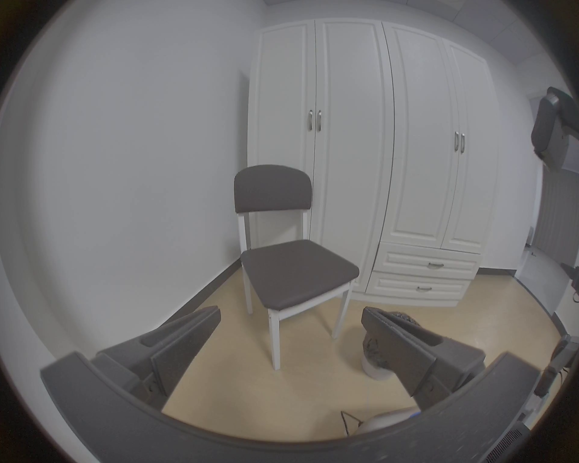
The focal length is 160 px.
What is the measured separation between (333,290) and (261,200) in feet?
1.522

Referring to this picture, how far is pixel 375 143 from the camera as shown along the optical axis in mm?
650

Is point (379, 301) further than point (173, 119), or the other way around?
point (379, 301)

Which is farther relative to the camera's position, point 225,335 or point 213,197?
point 213,197

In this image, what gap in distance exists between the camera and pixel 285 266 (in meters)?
0.575

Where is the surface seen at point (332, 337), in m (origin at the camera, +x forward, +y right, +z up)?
(0.704, 0.223, -0.552)

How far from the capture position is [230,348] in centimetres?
62.3

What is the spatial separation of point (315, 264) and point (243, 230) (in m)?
0.347

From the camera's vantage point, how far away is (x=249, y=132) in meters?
0.810

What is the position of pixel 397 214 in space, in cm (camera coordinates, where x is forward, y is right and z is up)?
(72.7, 57.1, 8.8)

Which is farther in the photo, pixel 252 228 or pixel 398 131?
pixel 252 228

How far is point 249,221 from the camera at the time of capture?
98.5 centimetres

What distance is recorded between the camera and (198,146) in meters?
0.741

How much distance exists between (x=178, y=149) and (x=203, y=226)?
455mm

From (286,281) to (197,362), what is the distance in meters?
0.608

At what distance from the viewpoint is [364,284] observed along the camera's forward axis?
0.907 meters

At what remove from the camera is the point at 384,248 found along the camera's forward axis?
0.796 metres

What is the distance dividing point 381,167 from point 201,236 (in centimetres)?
106.3

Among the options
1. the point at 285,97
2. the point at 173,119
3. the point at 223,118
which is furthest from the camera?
the point at 223,118

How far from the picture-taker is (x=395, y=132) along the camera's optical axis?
0.599 m

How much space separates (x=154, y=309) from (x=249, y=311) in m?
0.512

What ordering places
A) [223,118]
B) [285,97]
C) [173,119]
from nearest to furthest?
[173,119], [285,97], [223,118]

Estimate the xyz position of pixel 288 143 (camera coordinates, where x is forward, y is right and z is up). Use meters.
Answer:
(0.774, -0.004, 0.469)
